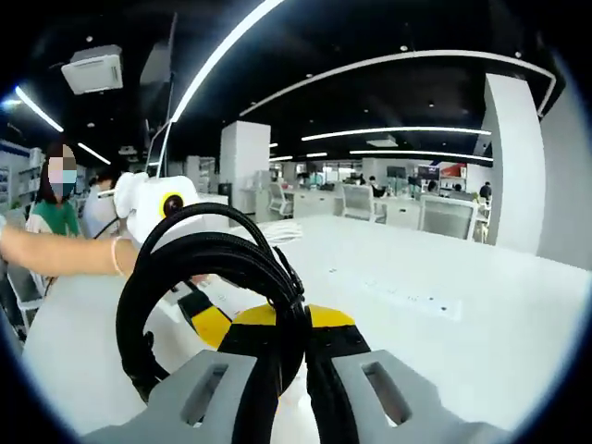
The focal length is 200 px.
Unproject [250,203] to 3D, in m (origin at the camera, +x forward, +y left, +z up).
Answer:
(4.325, 1.001, 0.425)

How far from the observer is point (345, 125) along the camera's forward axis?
4.227 metres

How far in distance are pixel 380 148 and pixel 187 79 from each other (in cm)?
464.3

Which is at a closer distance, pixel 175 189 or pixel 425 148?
pixel 175 189

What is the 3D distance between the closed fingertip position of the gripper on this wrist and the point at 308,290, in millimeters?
189

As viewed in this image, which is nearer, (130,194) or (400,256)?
(130,194)

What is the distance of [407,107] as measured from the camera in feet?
9.109

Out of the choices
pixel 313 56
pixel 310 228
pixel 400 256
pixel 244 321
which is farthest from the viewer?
pixel 313 56

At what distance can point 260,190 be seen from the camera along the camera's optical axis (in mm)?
3866

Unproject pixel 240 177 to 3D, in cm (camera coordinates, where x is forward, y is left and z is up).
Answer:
(420.3, 120.4, 100.5)

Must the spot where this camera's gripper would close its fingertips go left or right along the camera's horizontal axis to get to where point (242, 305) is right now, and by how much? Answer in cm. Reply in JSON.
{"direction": "left", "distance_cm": 7.4}

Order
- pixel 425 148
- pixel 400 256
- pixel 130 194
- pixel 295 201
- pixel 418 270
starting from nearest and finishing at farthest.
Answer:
pixel 130 194
pixel 418 270
pixel 400 256
pixel 295 201
pixel 425 148

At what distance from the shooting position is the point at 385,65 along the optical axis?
6.031 feet

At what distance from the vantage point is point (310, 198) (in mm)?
2911

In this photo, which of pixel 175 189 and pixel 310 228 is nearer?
pixel 175 189

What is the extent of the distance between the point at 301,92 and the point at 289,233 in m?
3.496

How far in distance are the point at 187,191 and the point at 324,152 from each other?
5.218 m

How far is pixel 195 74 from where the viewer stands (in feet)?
6.899

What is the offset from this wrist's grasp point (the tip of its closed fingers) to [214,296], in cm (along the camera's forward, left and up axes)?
(10.4, 11.8, -4.4)

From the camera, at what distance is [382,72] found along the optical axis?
2024 millimetres

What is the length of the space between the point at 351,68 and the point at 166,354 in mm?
3196

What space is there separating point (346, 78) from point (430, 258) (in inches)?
123.80

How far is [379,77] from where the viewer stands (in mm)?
2166

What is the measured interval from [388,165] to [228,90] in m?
4.127

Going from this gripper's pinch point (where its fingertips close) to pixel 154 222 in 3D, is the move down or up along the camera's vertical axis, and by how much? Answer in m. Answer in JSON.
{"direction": "up", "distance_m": 0.055}

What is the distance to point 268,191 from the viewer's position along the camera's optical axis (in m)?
3.702

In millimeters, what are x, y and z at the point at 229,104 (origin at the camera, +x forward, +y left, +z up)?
(3488, 1390, 2533)
